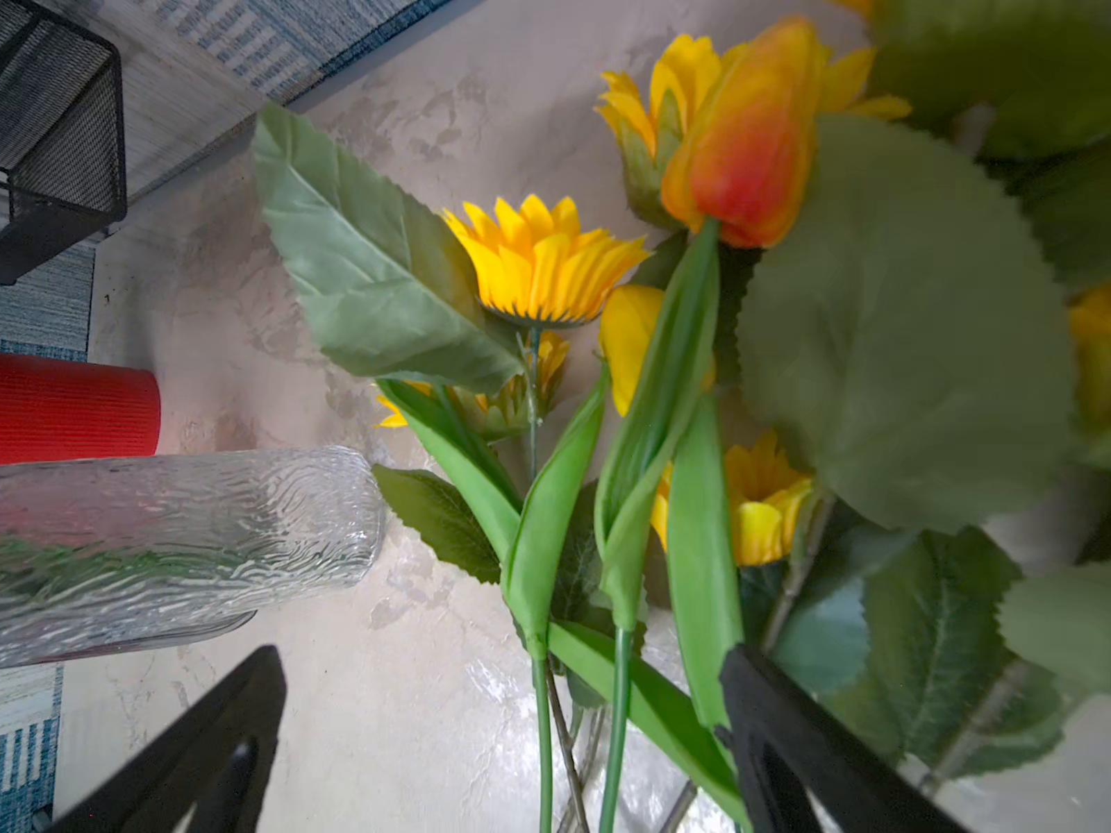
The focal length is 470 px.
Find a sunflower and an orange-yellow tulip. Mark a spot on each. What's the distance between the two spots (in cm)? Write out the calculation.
Sunflower: at (544, 259), depth ≈ 14.3 cm
Orange-yellow tulip: at (746, 137), depth ≈ 10.7 cm
Gap in the image plane ≈ 4.5 cm
Depth gap = 14.3 - 10.7 = 3.6 cm
Straight-line distance = √(gap in the image plane² + depth gap²) = √(4.5² + 3.6²) = 5.8 cm
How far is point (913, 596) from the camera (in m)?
0.13
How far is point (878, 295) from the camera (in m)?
0.10
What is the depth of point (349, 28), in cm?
33.6
